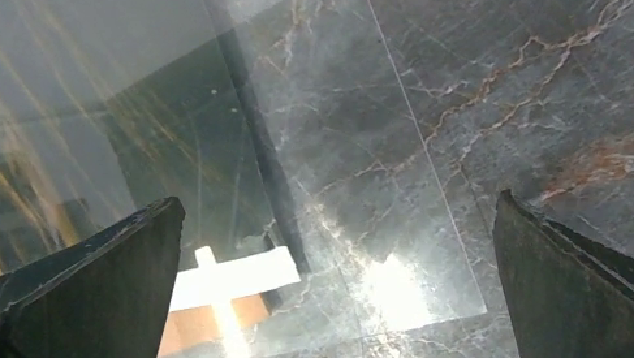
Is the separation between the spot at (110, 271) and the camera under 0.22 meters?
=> yep
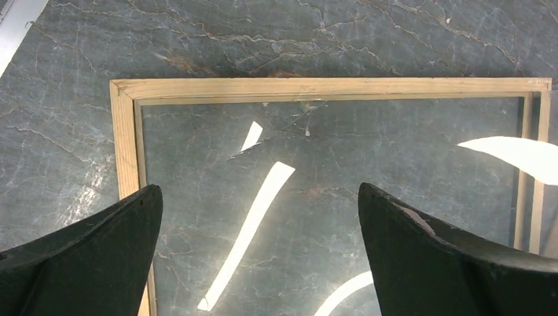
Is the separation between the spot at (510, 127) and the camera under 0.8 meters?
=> yep
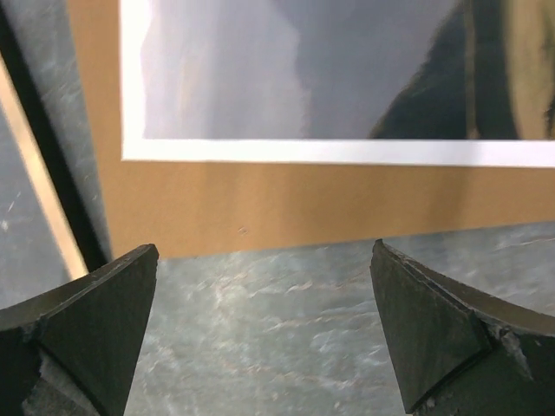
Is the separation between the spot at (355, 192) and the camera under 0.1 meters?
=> nope
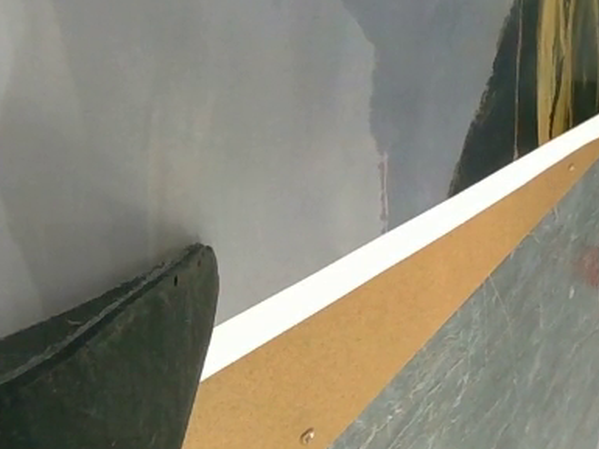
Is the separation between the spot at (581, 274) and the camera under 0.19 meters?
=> nope
